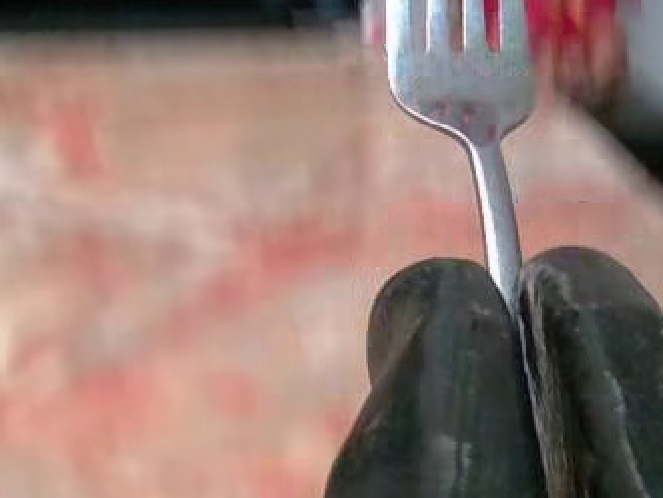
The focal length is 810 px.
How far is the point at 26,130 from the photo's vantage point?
582 millimetres

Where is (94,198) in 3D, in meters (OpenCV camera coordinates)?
(-0.140, -0.030, 0.485)

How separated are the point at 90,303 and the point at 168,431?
10.3 centimetres

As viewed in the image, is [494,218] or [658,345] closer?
[658,345]

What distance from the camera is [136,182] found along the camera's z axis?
19.88 inches

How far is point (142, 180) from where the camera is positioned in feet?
1.667

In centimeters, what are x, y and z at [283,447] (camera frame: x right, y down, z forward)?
(-1.8, 7.5, 29.9)

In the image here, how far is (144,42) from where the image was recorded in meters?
0.884

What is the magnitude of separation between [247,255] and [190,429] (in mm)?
136

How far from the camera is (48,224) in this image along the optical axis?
45.8cm

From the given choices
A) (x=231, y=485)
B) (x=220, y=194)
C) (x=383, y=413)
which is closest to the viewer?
(x=383, y=413)

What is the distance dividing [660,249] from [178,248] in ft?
0.897

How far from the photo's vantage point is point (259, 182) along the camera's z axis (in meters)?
0.508

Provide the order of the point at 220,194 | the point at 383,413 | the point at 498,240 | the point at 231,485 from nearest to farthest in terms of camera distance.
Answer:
the point at 383,413, the point at 498,240, the point at 231,485, the point at 220,194

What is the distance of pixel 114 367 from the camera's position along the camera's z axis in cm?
34.2

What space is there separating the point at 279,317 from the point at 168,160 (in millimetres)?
203

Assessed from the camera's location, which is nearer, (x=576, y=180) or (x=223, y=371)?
(x=223, y=371)

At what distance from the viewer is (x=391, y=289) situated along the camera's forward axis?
0.095m

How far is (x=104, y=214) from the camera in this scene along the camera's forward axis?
1.534ft

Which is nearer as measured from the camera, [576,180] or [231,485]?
[231,485]

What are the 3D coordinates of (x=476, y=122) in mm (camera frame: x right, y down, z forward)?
(22, -19, 120)

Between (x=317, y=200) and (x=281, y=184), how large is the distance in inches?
1.25
